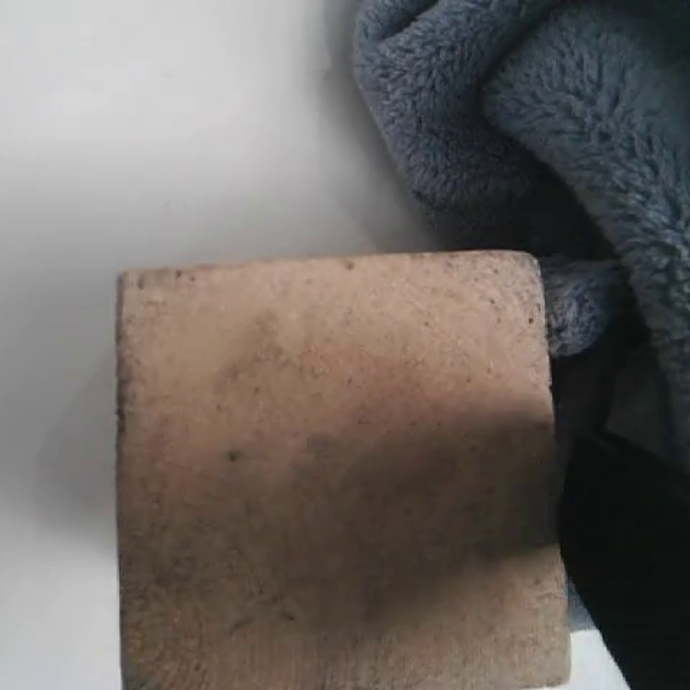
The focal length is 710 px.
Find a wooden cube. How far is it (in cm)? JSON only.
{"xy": [338, 459], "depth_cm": 12.3}
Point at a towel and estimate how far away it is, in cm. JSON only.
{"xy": [552, 131], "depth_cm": 16.1}
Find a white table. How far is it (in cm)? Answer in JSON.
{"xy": [20, 216], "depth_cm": 20.0}
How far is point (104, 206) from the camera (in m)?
0.20
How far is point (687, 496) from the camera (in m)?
0.09
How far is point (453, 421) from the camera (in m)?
0.12
